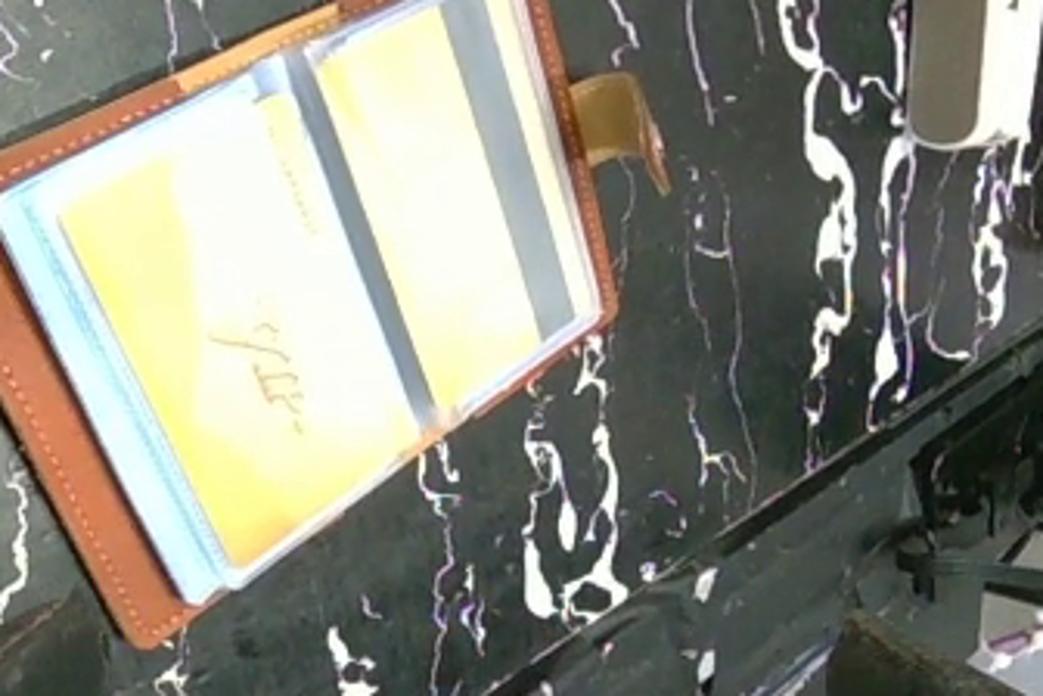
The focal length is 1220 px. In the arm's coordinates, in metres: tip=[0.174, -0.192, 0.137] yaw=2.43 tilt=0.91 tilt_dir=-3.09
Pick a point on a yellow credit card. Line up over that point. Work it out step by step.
Yellow credit card: at (209, 250)
Where the gripper would land: (51, 428)
Error right in the picture ≈ 0.034 m
Error up in the picture ≈ 0.031 m
Picture right, in the arm's axes = (cos(yaw), sin(yaw)) = (cos(2.43), sin(2.43)) = (-0.757, 0.653)
Picture up, in the arm's axes = (-sin(yaw), cos(yaw)) = (-0.653, -0.757)
Move = error right * picture right + error up * picture up = 0.034 * (-0.757, 0.653) + 0.031 * (-0.653, -0.757) = (-0.046, -0.001) m
Goal = tip + move = (0.174, -0.192) + (-0.046, -0.001) = (0.128, -0.193) m
Distance to move = sqrt((-0.046)^2 + (-0.001)^2) = 0.046 m
Lined up already (within 0.02 m)? 0.046 >= 0.02, so no
